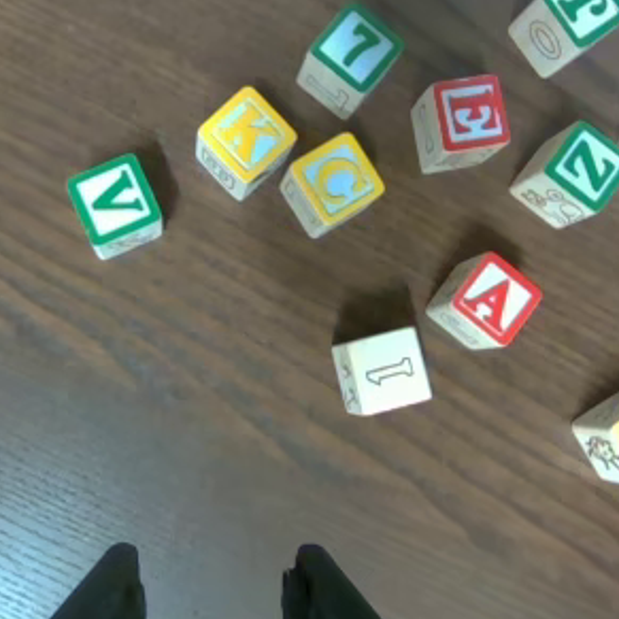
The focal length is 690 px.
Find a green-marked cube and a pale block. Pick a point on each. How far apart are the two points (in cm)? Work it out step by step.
Green-marked cube: at (111, 192), depth: about 27.5 cm
Pale block: at (381, 364), depth: about 27.7 cm
Offset in the image plane: about 12.8 cm
Depth offset = 27.7 - 27.5 = 0.2 cm
Distance = sqrt(offset in the image plane^2 + depth offset^2) = sqrt(12.8^2 + 0.2^2) = 12.8 cm
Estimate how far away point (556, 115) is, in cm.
31.9
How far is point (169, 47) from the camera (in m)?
0.311
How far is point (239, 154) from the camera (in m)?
0.279
